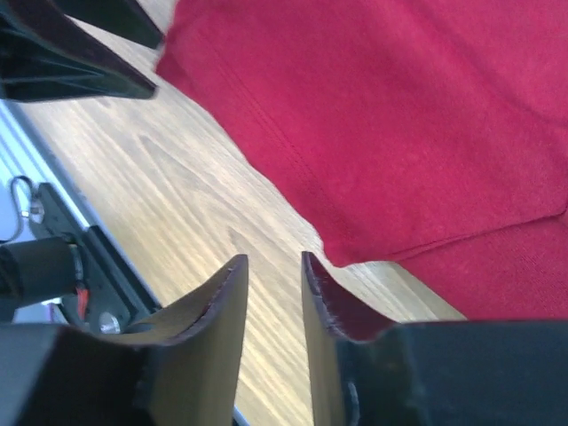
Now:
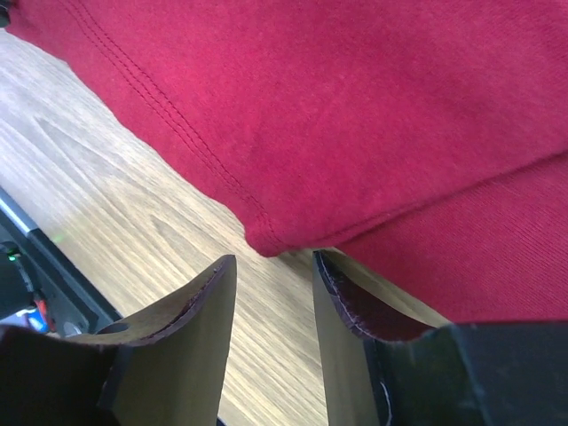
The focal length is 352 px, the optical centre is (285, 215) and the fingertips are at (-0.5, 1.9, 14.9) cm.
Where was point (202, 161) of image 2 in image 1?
[308, 189]
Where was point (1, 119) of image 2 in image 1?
[103, 131]
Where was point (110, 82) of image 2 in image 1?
[242, 124]
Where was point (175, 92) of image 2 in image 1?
[298, 140]
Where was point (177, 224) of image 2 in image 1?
[252, 237]
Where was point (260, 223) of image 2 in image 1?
[342, 240]
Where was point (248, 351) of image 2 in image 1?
[288, 350]
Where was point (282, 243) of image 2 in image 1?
[358, 257]
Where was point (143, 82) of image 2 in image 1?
[274, 129]
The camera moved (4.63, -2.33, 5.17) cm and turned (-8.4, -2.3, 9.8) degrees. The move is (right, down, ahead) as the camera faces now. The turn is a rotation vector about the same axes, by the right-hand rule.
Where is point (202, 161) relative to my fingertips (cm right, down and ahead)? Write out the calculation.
Match in image 1: (308, 189)
Lens distortion: small
Corrected for the turn = (308, 189) rotated by (8.4, 2.3, -9.8) degrees = (313, 131)
Parallax in x = 313 - 202 = 111 px
Pixels from centre = 313 - 285 = 28 px
Depth = (focal length * move right - pixels from centre * move ahead) / parallax = (352 * 4.63 - 28 * 5.17) / 111 = (1629.76 - 144.76) / 111 = 1485 / 111 = 13.4 cm
Right of the camera = (x - centre x) * depth / focal length = (202 - 285) * 13.4 / 352 = -3.2 cm
Down from the camera = (y - centre y) * depth / focal length = (161 - 215) * 13.4 / 352 = -2.1 cm
From the fingertips = (right, down, depth) - fingertips = (-3.2, -2.1, 13.4) - (-0.5, 1.9, 14.9) = (-2.7, -4.0, -1.5) cm
Is that point where the fingertips would close? no
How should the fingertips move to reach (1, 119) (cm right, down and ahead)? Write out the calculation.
Match in image 1: (103, 131)
Lens distortion: small
Corrected for the turn = (103, 131) rotated by (8.4, 2.3, -9.8) degrees = (97, 109)
Parallax in x = 97 - 1 = 96 px
Pixels from centre = 97 - 285 = -188 px
Depth = (focal length * move right - pixels from centre * move ahead) / parallax = (352 * 4.63 - (-188) * 5.17) / 96 = (1629.76 - (-971.96)) / 96 = 2601.72 / 96 = 27.1 cm
Right of the camera: about -22.2 cm
Down from the camera: about -7.5 cm
From the fingertips = (right, down, depth) - fingertips = (-22.2, -7.5, 27.1) - (-0.5, 1.9, 14.9) = (-21.7, -9.4, 12.2) cm
Is that point where the fingertips would close? no
